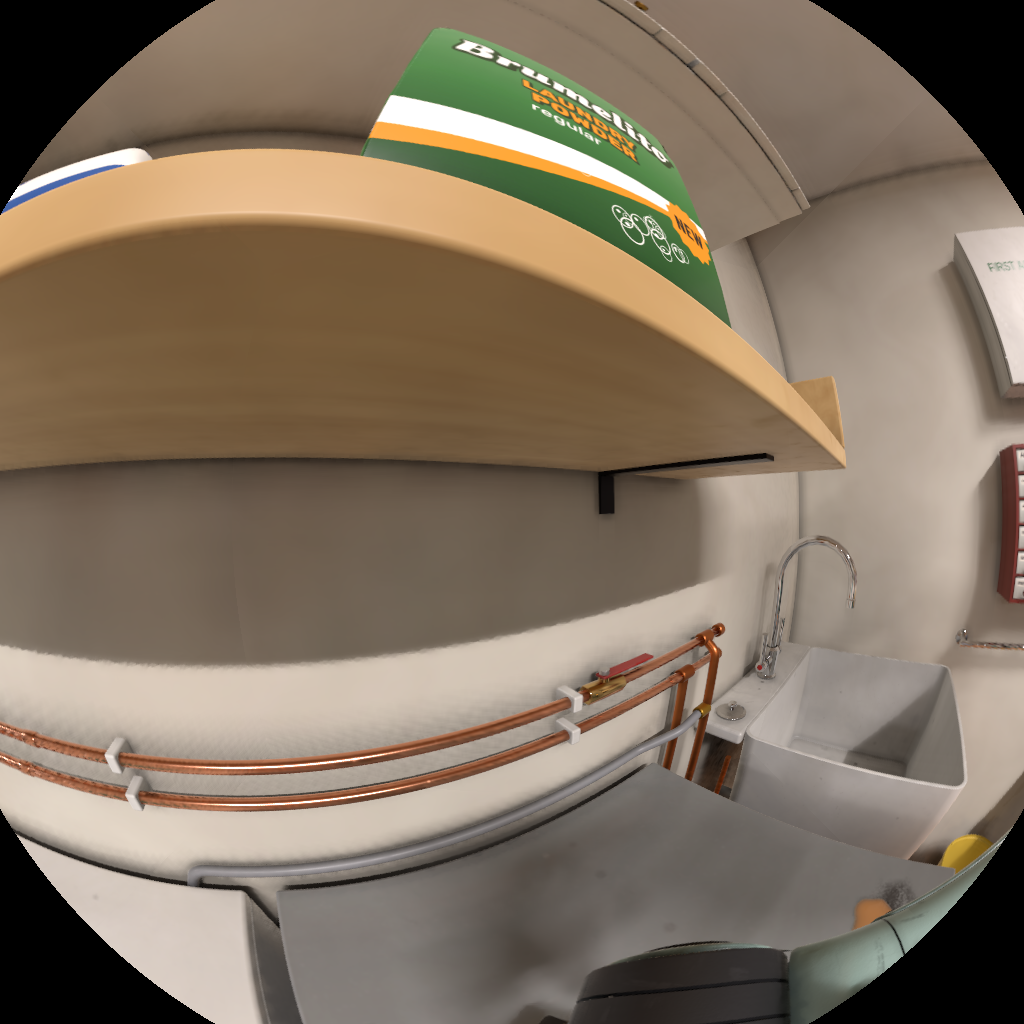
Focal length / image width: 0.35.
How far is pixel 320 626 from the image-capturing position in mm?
261

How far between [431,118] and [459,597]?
0.338 m

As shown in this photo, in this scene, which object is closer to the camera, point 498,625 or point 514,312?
point 514,312

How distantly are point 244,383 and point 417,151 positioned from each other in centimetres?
9.4

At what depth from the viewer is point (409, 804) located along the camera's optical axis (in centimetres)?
28.9

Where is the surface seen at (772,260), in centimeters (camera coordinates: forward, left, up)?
(85.3, -98.7, 95.3)

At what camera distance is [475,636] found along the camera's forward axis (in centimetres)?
33.6

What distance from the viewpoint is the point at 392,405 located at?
5.56 inches

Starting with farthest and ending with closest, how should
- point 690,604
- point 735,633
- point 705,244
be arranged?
point 735,633, point 690,604, point 705,244

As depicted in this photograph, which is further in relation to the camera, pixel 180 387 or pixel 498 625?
pixel 498 625

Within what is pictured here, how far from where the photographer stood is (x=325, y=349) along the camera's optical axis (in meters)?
0.082

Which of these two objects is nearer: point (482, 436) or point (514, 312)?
point (514, 312)

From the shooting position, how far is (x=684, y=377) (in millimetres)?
107

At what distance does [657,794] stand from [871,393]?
1223 millimetres

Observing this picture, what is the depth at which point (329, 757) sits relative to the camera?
232mm

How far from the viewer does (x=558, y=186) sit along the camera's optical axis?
88 mm

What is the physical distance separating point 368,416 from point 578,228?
125mm

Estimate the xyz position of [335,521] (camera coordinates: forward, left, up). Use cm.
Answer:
(27.1, 14.6, -0.8)

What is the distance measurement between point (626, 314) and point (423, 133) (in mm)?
88

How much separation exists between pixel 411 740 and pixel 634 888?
321 mm

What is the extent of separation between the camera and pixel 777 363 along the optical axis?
0.872 meters

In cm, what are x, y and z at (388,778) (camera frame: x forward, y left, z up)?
(28.1, 12.7, -27.5)

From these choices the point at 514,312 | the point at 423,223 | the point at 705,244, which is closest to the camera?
the point at 423,223
